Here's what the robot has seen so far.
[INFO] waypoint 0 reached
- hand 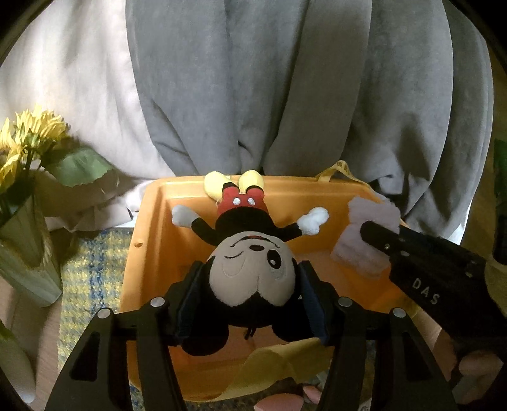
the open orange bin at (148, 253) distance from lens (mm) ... 119
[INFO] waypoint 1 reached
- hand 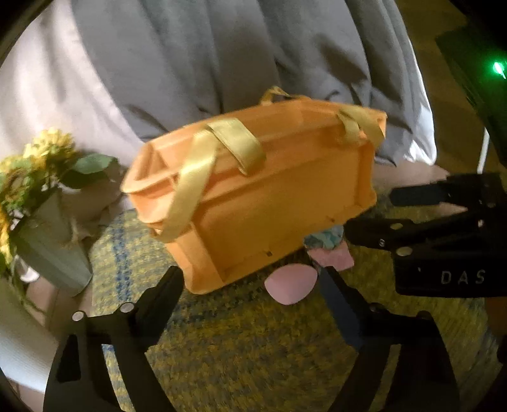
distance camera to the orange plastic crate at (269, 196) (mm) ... 176
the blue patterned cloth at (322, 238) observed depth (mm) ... 189
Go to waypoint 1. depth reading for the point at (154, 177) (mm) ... 117
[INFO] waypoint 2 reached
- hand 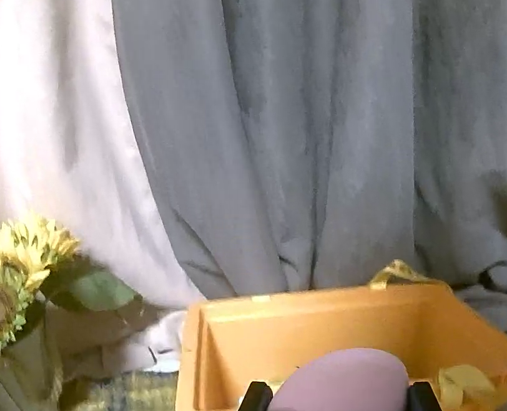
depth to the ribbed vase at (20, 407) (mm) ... 310
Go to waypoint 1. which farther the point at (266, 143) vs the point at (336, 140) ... point at (336, 140)
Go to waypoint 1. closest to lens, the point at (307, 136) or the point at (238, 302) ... point at (307, 136)
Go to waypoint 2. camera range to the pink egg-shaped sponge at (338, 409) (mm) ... 88
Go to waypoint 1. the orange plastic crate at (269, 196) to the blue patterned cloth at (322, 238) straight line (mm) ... 71
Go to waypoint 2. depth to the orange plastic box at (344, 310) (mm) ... 400
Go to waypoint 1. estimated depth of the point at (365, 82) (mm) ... 297
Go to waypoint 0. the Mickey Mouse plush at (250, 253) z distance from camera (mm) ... 100
